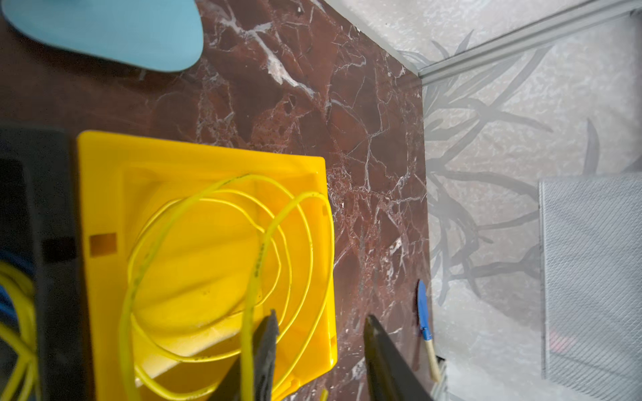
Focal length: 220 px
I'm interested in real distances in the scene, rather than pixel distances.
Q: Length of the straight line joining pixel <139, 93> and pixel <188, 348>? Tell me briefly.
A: Straight line: 0.165 m.
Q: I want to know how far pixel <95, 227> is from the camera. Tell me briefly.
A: Roughly 0.073 m from the viewpoint.
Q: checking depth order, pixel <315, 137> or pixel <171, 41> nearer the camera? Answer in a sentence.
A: It's pixel <171, 41>.
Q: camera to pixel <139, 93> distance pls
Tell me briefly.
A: 0.144 m, roughly.
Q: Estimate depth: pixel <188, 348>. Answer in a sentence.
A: It's about 0.159 m away.
